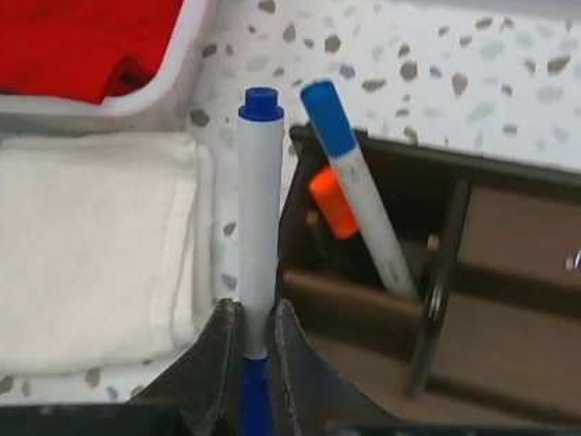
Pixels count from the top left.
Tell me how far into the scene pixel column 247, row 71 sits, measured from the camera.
48.0 centimetres
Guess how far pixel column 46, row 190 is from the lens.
41.8 centimetres
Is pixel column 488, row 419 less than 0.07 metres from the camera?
yes
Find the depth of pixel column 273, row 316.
12.9 centimetres
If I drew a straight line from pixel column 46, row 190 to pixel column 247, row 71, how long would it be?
19.5 centimetres
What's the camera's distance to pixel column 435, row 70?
45.2 centimetres
